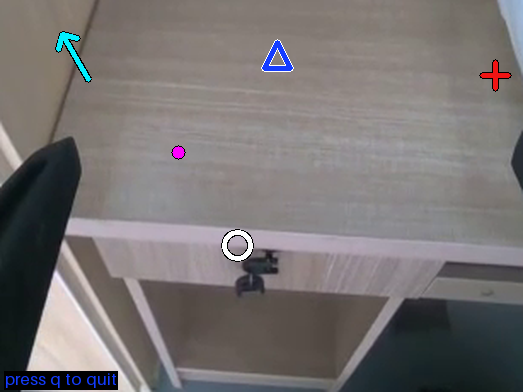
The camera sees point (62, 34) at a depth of 0.443 meters.
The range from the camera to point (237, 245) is 0.412 meters.
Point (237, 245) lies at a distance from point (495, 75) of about 0.277 meters.
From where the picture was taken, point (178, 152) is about 0.431 meters away.
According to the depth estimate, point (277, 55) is 0.491 meters from the camera.
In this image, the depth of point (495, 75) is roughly 0.493 meters.
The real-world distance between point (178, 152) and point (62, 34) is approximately 0.138 meters.
